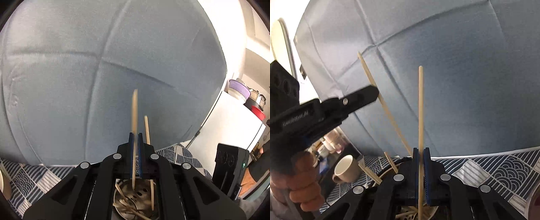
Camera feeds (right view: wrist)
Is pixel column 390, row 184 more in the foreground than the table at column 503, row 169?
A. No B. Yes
B
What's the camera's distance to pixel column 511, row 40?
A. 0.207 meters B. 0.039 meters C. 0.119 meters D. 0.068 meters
C
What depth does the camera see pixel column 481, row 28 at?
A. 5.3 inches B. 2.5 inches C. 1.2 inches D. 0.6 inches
A
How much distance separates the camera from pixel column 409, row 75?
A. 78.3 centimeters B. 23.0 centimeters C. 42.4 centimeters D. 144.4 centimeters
B
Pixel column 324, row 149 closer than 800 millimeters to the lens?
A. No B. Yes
B
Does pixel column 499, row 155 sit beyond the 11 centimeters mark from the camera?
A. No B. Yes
B
